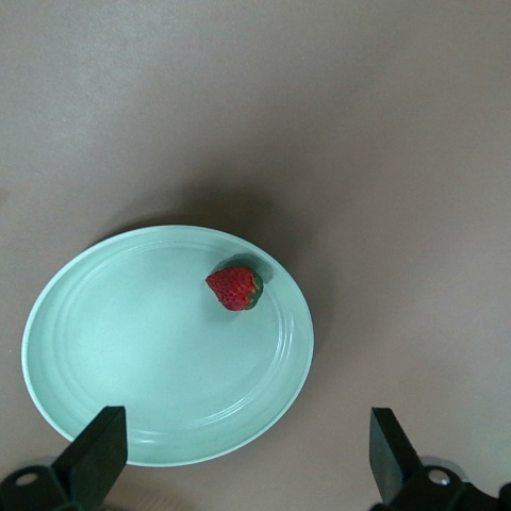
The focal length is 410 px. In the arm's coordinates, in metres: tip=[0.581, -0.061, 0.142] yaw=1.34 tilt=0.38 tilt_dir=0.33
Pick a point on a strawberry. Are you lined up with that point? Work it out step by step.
Strawberry: pixel (235, 287)
Going straight down, the gripper lands at: (221, 280)
Error right in the image: about 0.009 m
Error up in the image: about -0.003 m
Image right, in the arm's axes = (cos(yaw), sin(yaw)) = (cos(1.34), sin(1.34)) = (0.229, 0.973)
Image up, in the arm's axes = (-sin(yaw), cos(yaw)) = (-0.973, 0.229)
Move = error right * image right + error up * image up = 0.009 * (0.229, 0.973) + (-0.003) * (-0.973, 0.229) = (0.005, 0.008) m
New position = tip + move = (0.581, -0.061) + (0.005, 0.008) = (0.586, -0.053) m
Distance to move = sqrt(0.005^2 + 0.008^2) = 0.009 m
Lined up (within 0.02 m)? 0.009 < 0.02, so yes
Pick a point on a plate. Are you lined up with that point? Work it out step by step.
Plate: pixel (134, 361)
Going straight down, the gripper lands at: (221, 280)
Error right in the image: about -0.068 m
Error up in the image: about -0.066 m
Image right, in the arm's axes = (cos(yaw), sin(yaw)) = (cos(1.34), sin(1.34)) = (0.229, 0.973)
Image up, in the arm's axes = (-sin(yaw), cos(yaw)) = (-0.973, 0.229)
Move = error right * image right + error up * image up = -0.068 * (0.229, 0.973) + (-0.066) * (-0.973, 0.229) = (0.049, -0.081) m
New position = tip + move = (0.581, -0.061) + (0.049, -0.081) = (0.630, -0.142) m
Distance to move = sqrt(0.049^2 + (-0.081)^2) = 0.095 m
Lined up (within 0.02 m)? 0.095 >= 0.02, so no
